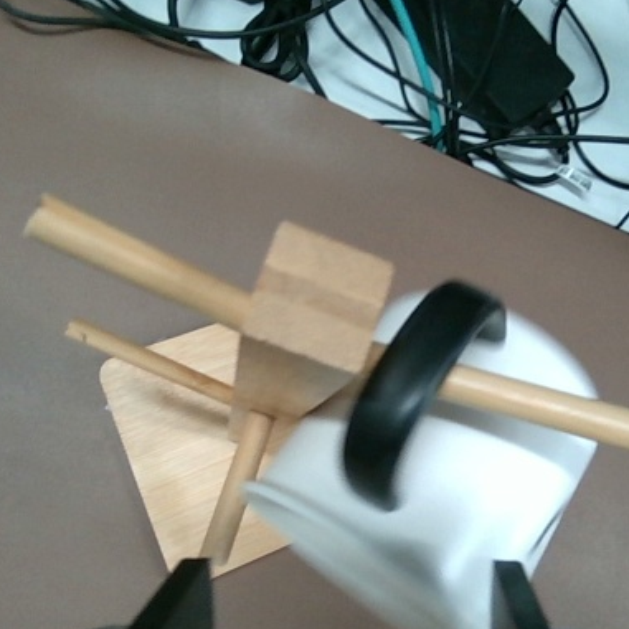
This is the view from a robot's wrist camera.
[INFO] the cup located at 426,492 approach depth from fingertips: 10 mm.
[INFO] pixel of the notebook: Notebook not found.
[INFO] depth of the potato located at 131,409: Can't see any potato.
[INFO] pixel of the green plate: Not in the image.
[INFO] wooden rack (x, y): 311,309
